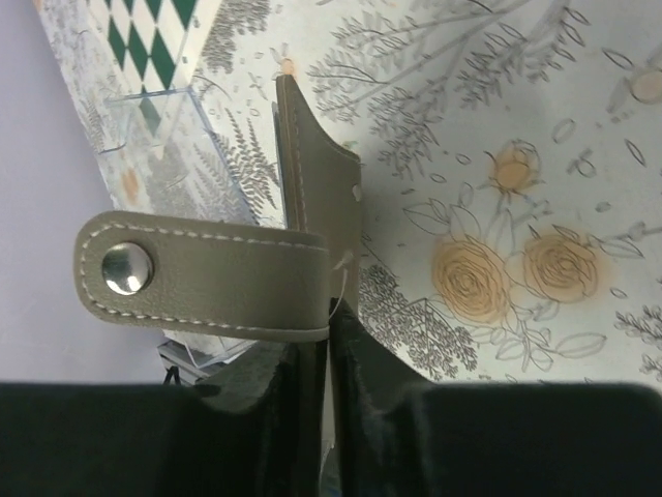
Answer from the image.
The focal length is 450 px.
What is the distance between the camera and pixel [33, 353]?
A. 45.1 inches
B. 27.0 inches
B
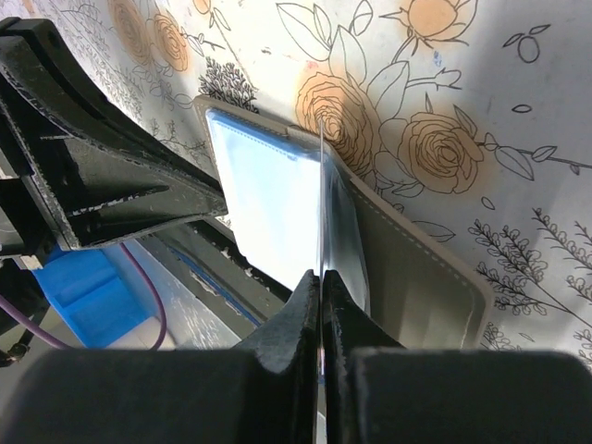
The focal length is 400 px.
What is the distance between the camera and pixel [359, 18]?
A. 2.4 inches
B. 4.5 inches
B
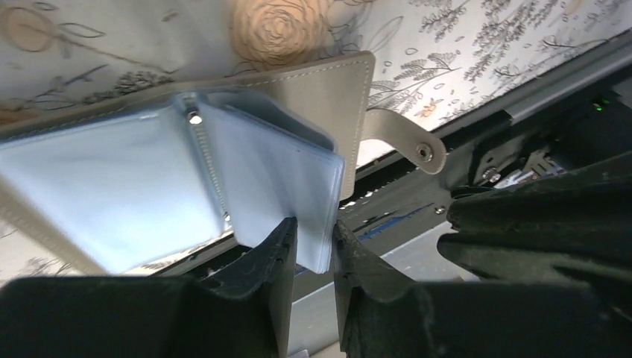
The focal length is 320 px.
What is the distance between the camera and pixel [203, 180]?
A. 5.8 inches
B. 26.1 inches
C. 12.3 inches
A
